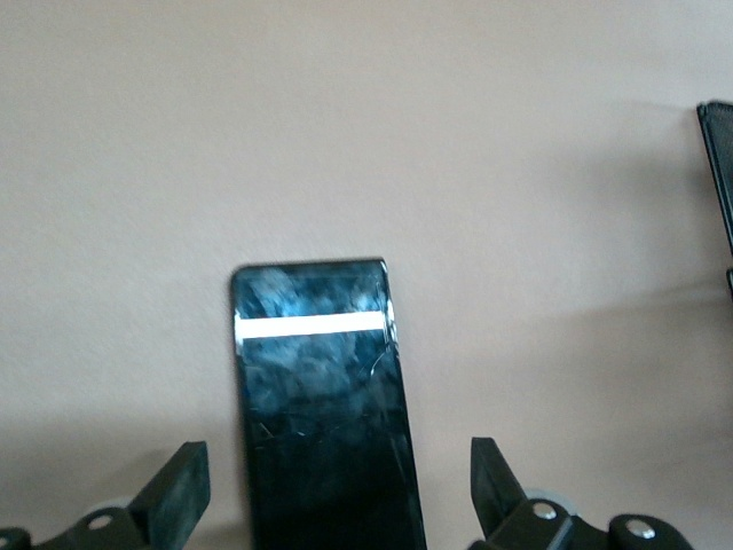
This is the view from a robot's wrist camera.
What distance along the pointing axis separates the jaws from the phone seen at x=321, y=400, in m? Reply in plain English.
Measured along the approach axis, the fingertips are short of the phone seen at x=321, y=400 by 0.028 m.
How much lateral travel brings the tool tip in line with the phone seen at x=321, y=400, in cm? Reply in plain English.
Measured sideways from the fingers, the position of the phone seen at x=321, y=400 is 1.1 cm to the left.
